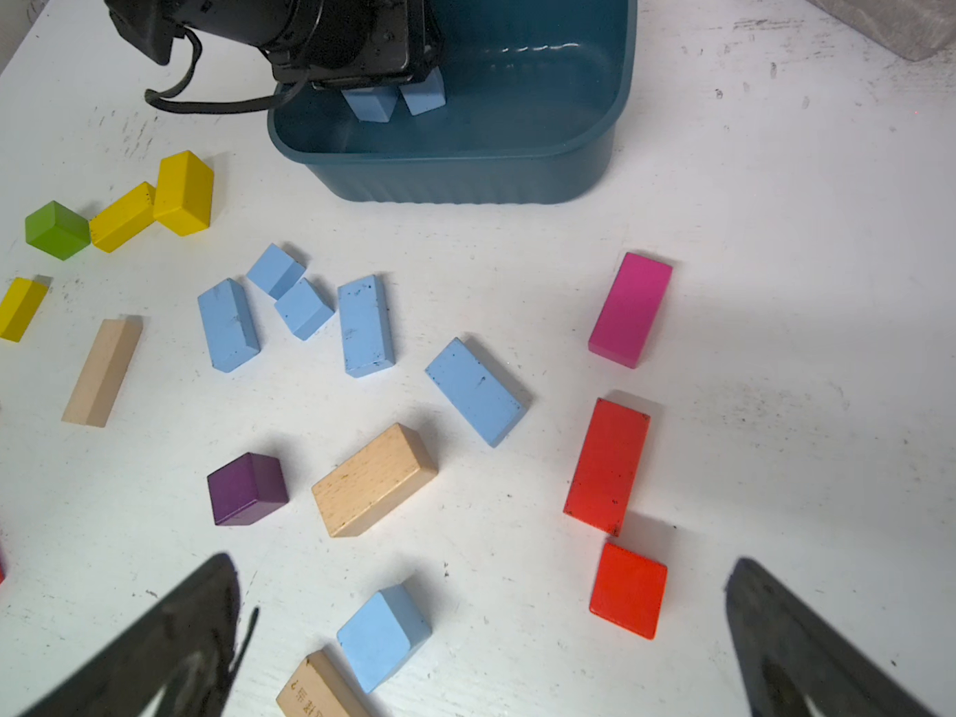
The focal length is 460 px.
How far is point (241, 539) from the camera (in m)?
0.29
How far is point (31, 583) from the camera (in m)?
0.31
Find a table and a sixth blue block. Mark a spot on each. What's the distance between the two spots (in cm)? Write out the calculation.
Table: at (822, 339), depth ~ 25.5 cm
Sixth blue block: at (384, 636), depth ~ 22.7 cm
Offset across the image ~ 27.1 cm
Depth offset = 25.5 - 22.7 = 2.8 cm
Total distance = sqrt(offset across the image**2 + depth offset**2) = sqrt(27.1**2 + 2.8**2) = 27.2 cm
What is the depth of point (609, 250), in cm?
30.2
